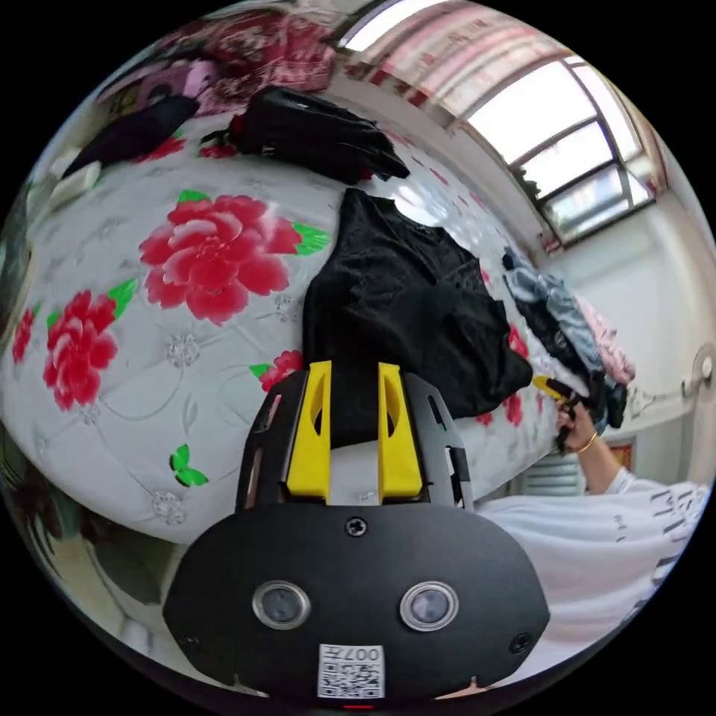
[request] How far from the camera would you say pixel (420, 186) is (centimeters)? No need to be exact.
[reply] 58
[request] Need to know the nearer one: pixel (346, 293) or pixel (218, 283).
[reply] pixel (218, 283)
[request] From where this photo was taken, how far away is pixel (225, 446) (centimeters)? No need to be exact.
[reply] 15
[request] What's the distance to pixel (271, 274) from the camera position (centimeters)? No need to be exact.
[reply] 22
[request] depth of pixel (209, 314)
Use centimeters. No need to be exact.
[reply] 17
[request] Work out how far pixel (209, 314) is from pixel (346, 293). Use centimeters. No need to be exact.
[reply] 16
